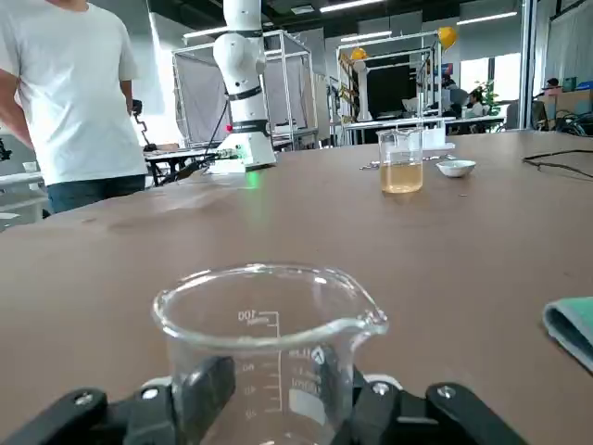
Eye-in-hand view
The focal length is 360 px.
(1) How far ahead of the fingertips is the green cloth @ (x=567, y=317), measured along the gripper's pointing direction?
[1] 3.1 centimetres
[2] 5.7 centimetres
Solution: 1
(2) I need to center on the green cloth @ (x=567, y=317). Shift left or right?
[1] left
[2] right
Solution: 2
